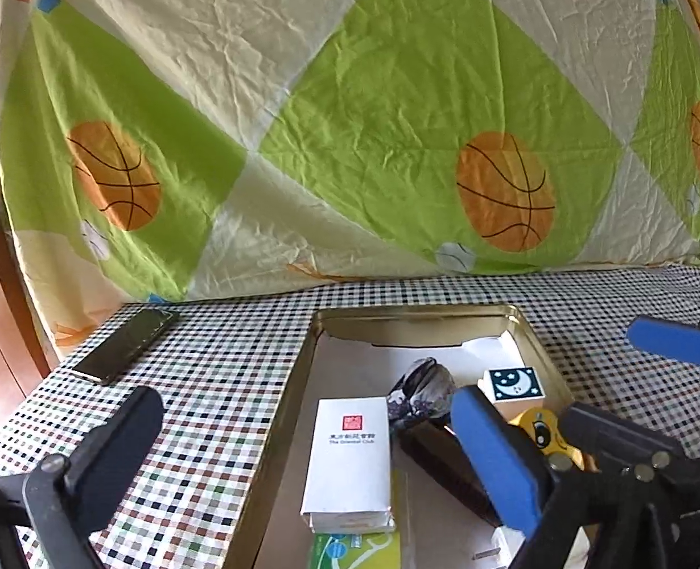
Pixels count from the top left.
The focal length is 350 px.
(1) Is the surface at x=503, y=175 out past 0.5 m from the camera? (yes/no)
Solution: No.
